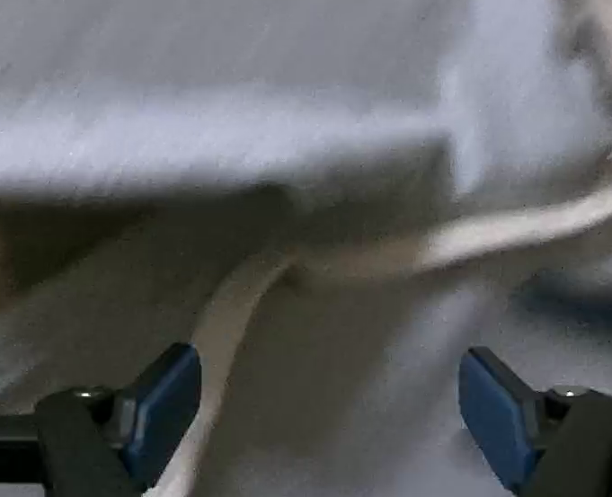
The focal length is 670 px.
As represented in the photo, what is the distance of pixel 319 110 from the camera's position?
24.0 cm

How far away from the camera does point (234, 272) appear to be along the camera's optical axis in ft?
0.667

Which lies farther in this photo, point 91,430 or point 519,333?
point 519,333

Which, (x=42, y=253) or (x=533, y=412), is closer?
(x=533, y=412)

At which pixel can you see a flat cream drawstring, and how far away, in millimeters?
(527,238), 310 millimeters

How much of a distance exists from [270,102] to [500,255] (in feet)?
0.440

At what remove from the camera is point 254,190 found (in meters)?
0.214

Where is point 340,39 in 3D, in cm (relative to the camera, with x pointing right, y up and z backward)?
(1.3, 8.4, -26.2)

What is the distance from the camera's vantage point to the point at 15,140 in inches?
6.44

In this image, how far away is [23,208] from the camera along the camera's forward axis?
16.4 cm

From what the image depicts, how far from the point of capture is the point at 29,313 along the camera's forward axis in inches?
6.28

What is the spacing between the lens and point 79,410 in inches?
3.82

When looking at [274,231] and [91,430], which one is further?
[274,231]

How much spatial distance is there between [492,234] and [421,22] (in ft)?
0.348

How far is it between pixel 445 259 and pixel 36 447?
20.4cm

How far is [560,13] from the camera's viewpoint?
0.416 metres

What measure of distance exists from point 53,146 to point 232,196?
0.060m

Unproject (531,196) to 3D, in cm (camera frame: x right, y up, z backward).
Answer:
(11.4, 2.5, -32.5)
